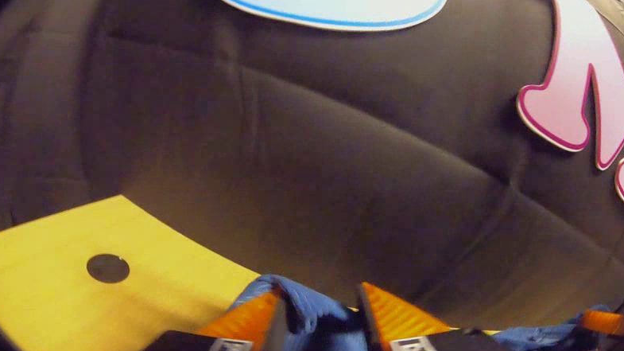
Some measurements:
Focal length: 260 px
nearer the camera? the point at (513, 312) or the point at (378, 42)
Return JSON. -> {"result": "point at (378, 42)"}
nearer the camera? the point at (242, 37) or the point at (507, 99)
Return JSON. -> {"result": "point at (507, 99)"}
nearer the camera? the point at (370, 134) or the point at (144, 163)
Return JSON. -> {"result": "point at (370, 134)"}
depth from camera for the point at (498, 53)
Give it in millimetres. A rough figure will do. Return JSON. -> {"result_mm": 151}
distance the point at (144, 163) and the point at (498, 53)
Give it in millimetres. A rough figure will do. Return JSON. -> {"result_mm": 411}
